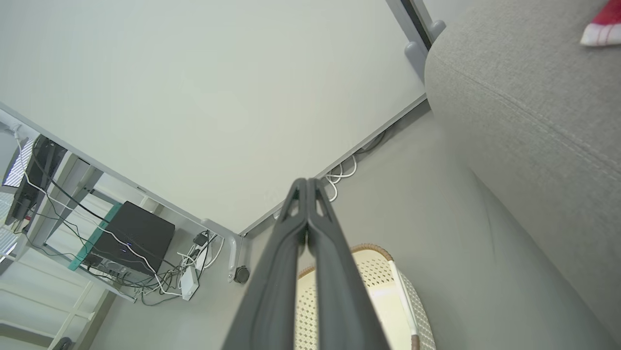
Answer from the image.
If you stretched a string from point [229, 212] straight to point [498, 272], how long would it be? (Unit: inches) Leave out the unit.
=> 33.8
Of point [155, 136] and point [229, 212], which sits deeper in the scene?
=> point [229, 212]
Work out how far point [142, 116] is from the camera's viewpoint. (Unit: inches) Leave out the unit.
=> 27.3
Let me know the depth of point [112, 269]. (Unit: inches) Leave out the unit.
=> 61.9
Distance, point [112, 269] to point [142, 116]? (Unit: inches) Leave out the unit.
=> 57.9
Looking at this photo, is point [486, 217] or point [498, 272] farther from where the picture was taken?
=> point [486, 217]
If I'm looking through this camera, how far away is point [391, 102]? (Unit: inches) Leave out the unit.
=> 29.1
